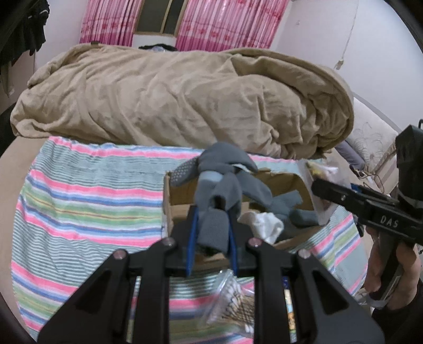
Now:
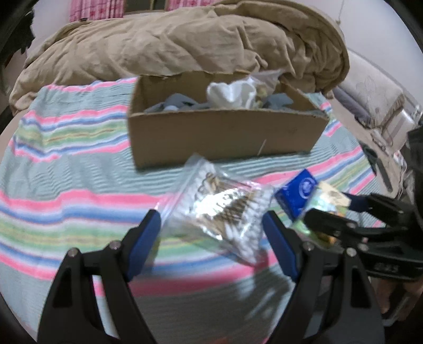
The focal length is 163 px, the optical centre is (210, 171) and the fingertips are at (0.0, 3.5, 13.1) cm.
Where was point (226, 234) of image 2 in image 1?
[245, 329]
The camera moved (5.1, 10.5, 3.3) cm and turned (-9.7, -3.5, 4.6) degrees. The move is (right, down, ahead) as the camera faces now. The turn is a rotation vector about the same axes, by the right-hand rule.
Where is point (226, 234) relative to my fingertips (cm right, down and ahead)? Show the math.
Match in image 1: (245, 329)
Lens distortion: too large to triangulate
Estimated depth ≈ 11.4 cm
Right of the camera ≈ 1.2 cm
Down from the camera ≈ 4.7 cm
Offset = (right, down, depth) − fingertips = (1.2, 4.7, 11.4) − (0.0, 3.5, 13.1) = (1.2, 1.2, -1.7) cm
Between the fingers? yes
